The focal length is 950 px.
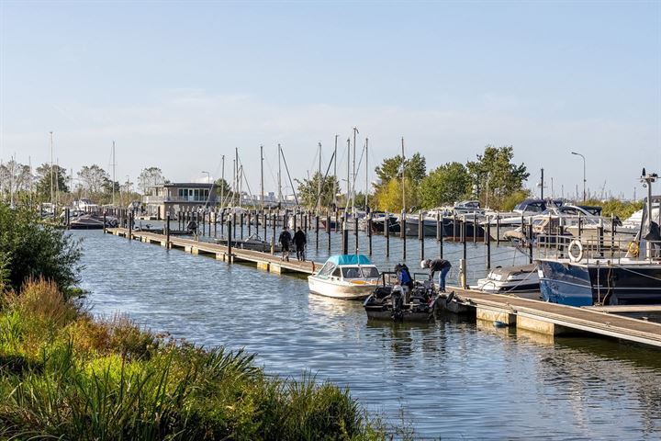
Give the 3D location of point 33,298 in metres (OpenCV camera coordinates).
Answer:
(-7.57, 1.98, 24.19)

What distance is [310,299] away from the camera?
4506cm

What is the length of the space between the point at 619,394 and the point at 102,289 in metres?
35.7

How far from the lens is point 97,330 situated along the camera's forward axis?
819 inches

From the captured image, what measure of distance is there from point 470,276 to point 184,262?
24.1 meters

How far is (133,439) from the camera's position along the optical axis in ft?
38.4

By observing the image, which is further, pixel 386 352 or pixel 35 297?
pixel 386 352

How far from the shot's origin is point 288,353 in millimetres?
29688

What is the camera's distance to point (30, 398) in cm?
1298

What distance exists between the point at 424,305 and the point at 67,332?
57.6 feet

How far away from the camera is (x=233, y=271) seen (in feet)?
213

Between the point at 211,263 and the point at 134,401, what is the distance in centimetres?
6115

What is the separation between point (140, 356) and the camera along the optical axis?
60.4ft

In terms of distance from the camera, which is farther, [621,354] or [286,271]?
[286,271]

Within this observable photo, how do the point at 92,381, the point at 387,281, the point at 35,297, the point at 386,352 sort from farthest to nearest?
1. the point at 387,281
2. the point at 386,352
3. the point at 35,297
4. the point at 92,381

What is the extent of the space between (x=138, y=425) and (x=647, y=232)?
28.6 m

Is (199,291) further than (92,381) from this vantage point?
Yes

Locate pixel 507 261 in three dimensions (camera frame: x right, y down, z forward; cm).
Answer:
(1437, 332, 7712)

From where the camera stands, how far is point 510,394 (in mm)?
22859

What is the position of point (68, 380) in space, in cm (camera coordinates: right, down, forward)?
(-384, 234, 1388)

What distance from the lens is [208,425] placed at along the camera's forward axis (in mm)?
12719

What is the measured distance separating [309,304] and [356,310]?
13.9 ft

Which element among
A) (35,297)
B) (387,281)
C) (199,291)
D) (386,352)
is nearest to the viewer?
(35,297)
